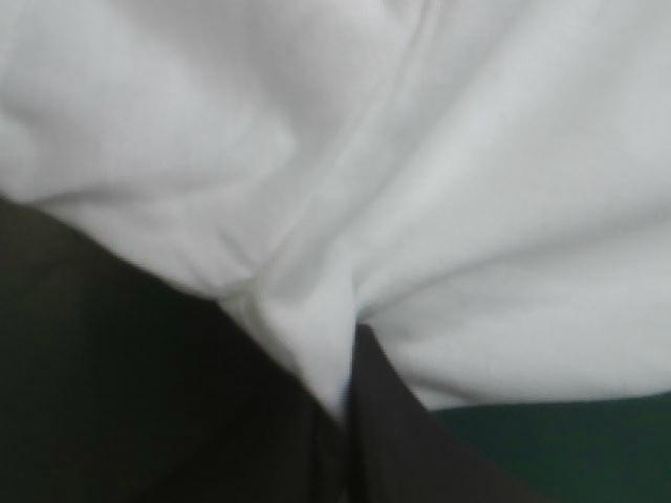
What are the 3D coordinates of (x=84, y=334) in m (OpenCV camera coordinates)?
(-0.049, 0.022, 0.104)

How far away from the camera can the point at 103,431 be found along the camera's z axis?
0.361ft

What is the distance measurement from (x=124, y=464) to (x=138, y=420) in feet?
0.037

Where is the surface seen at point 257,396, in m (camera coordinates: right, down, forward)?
(-0.012, 0.028, 0.085)

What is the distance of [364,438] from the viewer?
0.242 feet

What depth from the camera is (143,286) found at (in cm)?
10.3

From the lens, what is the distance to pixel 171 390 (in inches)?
4.29

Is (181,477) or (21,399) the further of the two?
(21,399)

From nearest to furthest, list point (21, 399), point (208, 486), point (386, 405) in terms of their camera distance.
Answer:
1. point (208, 486)
2. point (386, 405)
3. point (21, 399)

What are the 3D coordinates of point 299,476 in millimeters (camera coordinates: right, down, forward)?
(-4, 30, 63)

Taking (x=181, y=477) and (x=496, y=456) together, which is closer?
(x=181, y=477)

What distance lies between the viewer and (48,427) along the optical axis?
0.356 feet

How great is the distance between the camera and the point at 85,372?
4.18 inches

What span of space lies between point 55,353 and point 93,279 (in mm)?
18

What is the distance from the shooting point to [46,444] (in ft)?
0.359

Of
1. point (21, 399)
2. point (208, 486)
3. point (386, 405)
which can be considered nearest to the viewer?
point (208, 486)

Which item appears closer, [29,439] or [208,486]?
[208,486]

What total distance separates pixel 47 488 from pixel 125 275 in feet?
0.172

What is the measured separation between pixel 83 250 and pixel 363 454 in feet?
0.213

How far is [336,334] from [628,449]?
0.264 feet

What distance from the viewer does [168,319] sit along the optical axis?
10.5 centimetres

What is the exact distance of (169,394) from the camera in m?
0.109
